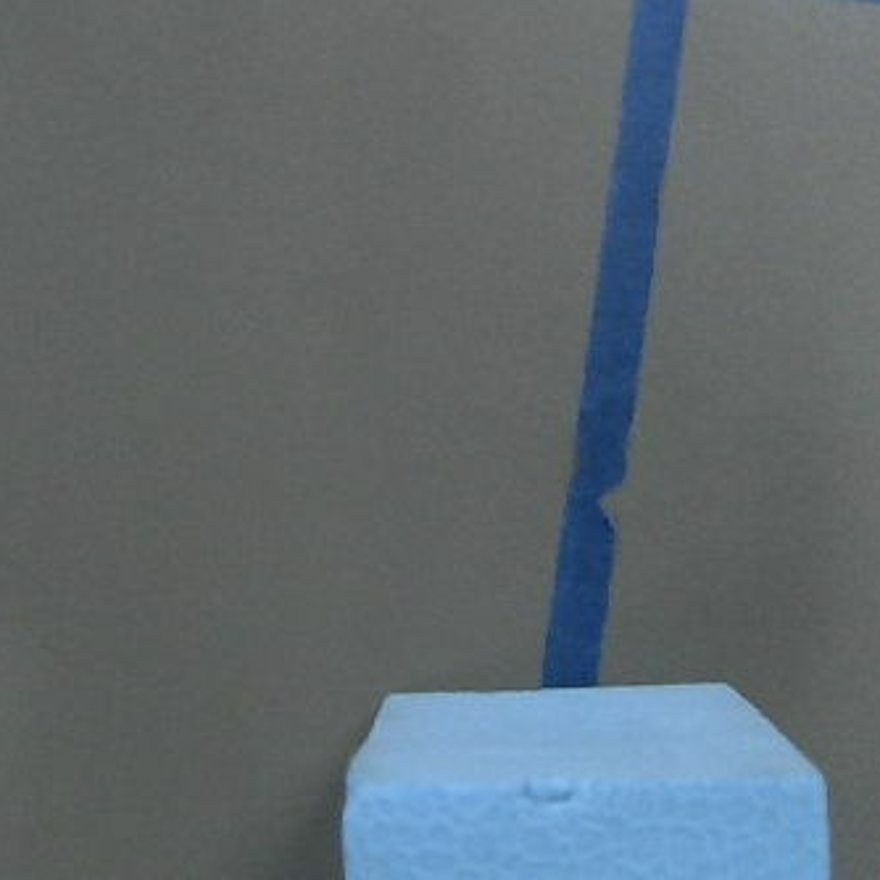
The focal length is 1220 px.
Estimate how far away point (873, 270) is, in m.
0.217
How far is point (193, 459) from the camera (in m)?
0.215
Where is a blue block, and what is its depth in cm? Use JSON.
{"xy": [649, 802], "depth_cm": 13.9}
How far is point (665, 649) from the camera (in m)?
0.209
